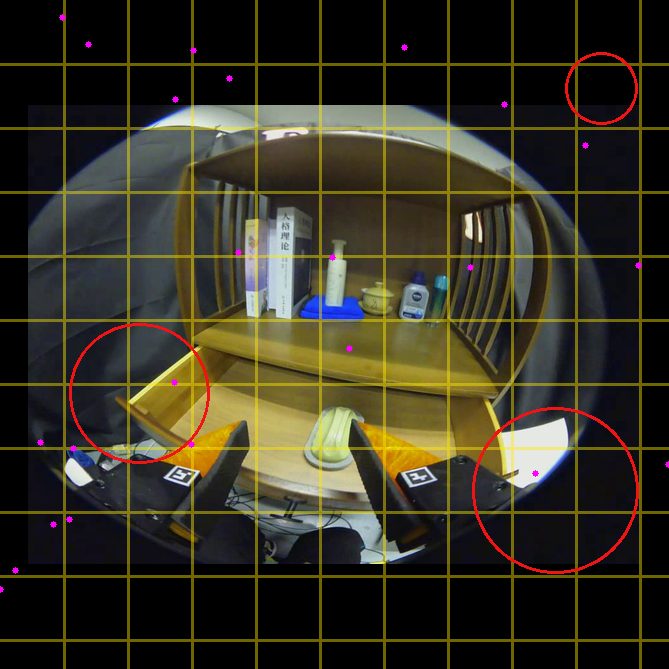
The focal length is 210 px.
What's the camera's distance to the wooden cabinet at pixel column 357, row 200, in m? 0.444
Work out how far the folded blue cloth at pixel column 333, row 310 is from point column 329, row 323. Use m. 0.037
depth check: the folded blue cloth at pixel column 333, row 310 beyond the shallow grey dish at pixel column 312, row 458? Yes
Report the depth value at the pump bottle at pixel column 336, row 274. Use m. 0.456
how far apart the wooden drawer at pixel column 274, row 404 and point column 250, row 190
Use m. 0.571
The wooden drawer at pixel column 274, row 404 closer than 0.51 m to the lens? Yes
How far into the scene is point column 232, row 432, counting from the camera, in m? 0.106
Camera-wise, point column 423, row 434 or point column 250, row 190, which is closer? point column 423, row 434
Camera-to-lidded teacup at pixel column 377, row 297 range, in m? 0.468
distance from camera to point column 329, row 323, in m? 0.422
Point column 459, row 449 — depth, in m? 0.248
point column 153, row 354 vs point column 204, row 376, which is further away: point column 153, row 354
